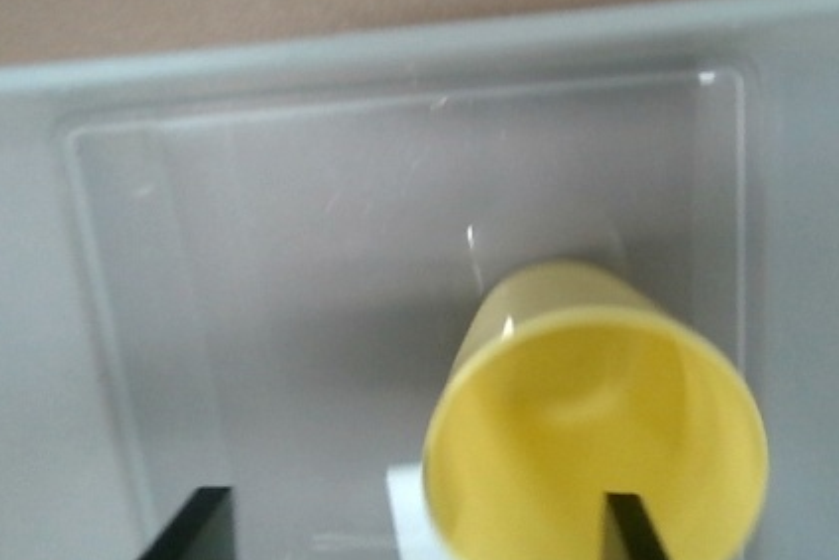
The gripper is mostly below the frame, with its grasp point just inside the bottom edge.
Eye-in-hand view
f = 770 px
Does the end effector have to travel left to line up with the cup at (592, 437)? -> No.
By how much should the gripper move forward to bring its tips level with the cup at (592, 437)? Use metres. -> Something like 0.078 metres.
